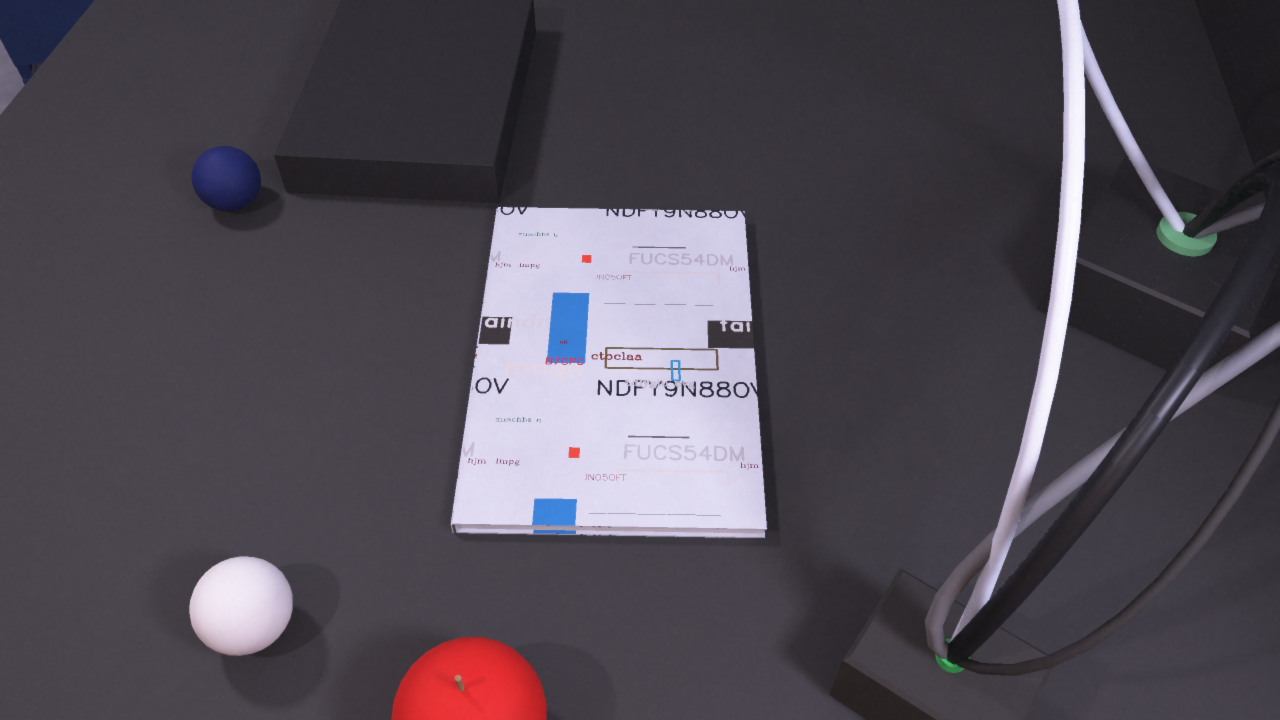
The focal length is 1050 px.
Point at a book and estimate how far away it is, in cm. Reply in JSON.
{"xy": [614, 379], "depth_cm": 56.3}
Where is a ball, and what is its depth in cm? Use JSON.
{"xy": [241, 606], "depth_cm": 44.6}
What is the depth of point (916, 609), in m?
0.45
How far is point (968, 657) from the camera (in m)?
0.42
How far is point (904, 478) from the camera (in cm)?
53.6
